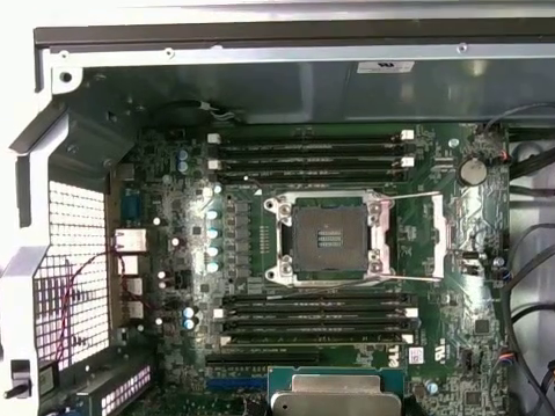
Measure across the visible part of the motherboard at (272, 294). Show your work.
Real size ≈ 29.4 cm
Opposite edges: (121, 299), (500, 287)
Size in pixels = √((500 - 121)² + (299 - 287)²) = 379 px
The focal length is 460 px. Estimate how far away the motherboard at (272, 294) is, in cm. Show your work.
Distance from the camera = focal length × real size / size in pixels = 460 × 29.4 / 379 = 35.7 cm
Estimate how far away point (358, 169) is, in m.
0.359
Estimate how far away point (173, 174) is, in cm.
36.2
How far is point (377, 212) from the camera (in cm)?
35.3
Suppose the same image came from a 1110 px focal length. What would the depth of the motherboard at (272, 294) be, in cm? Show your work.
Distance from the camera = focal length × real size / size in pixels = 1110 × 29.4 / 379 = 86.1 cm
